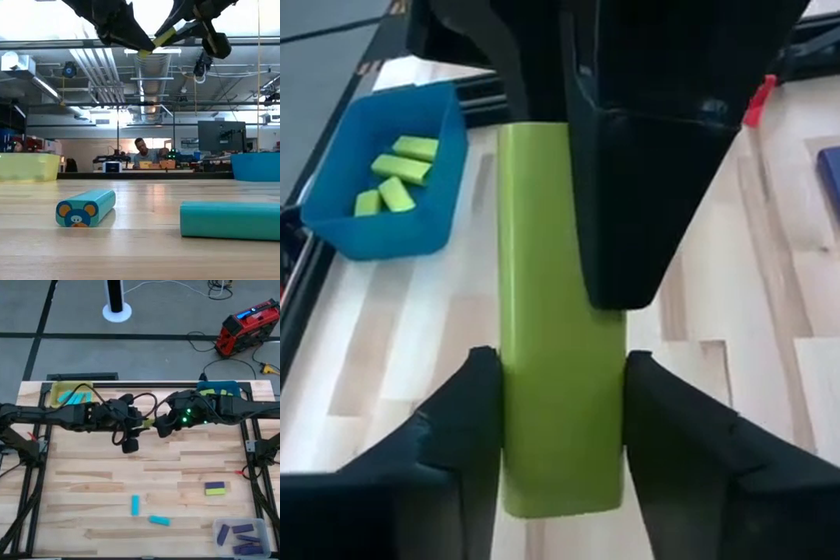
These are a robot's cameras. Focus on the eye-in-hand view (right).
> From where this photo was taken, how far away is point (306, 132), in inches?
87.4 inches
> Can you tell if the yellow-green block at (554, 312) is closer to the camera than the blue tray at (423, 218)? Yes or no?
yes
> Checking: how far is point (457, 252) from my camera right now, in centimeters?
46.5 centimeters
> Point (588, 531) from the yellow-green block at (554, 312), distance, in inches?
10.3 inches
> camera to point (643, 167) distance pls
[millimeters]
85 millimeters
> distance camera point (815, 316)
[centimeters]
36.4 centimeters
